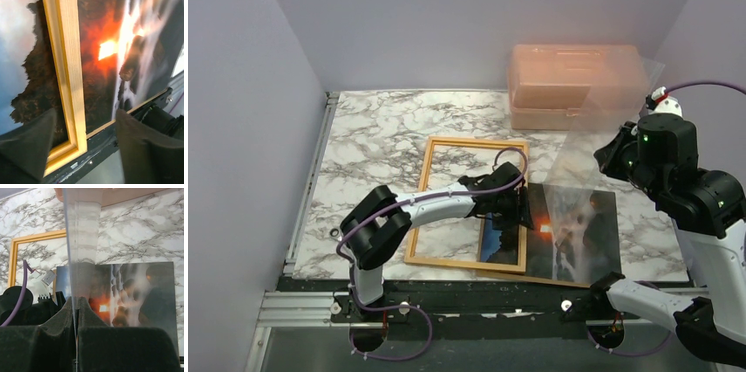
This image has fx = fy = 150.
**Find the depth of the spot at pixel (41, 226). Answer in centimetres. Answer in a sentence.**
Relative to the camera, the spot at pixel (41, 226) sits at a depth of 62.3 centimeters.

**What depth does the camera see the spot at pixel (122, 275) at? Answer in centimetres. Answer in a sentence.**
In camera coordinates, the spot at pixel (122, 275) has a depth of 50.4 centimeters.

**Where along the depth axis is the spot at pixel (48, 241), counting from the camera? Answer in centimetres. Answer in a sentence.**
The camera depth at the spot at pixel (48, 241) is 60.2 centimeters.

**Please tell me the depth of the spot at pixel (45, 262) as seen from the camera. Answer in centimetres. Answer in a sentence.**
Relative to the camera, the spot at pixel (45, 262) sits at a depth of 59.0 centimeters.

**When you look at this photo, can you tell me which of the two, the spot at pixel (111, 196) or the spot at pixel (178, 364), is positioned farther away from the camera that took it? Answer in a sentence.**
In terms of distance to the camera, between the spot at pixel (111, 196) and the spot at pixel (178, 364) the larger belongs to the spot at pixel (111, 196).

**Does the gap between the lens and the spot at pixel (129, 236) exceed 21 centimeters? Reply YES or NO.**
YES

